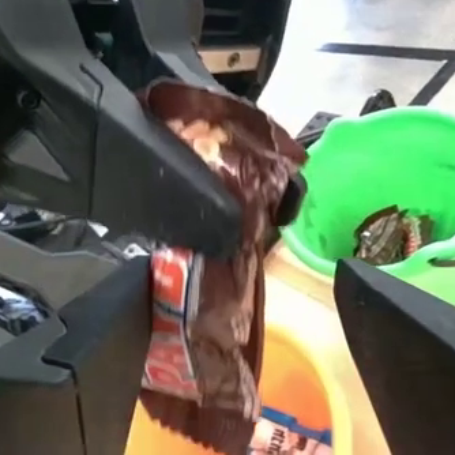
In this picture, how far from the camera is the green bucket at (402, 188)? About 42.2 centimetres.
Find the depth of the dark brown candy at (225, 308). Roughly 9.2 centimetres from the viewpoint.
The green bucket at (402, 188) is on the left or the right of the end effector? That's right.
Quick one: lateral offset from the jaws to the dark brown candy at (225, 308)? It comes to 0.8 centimetres to the left.
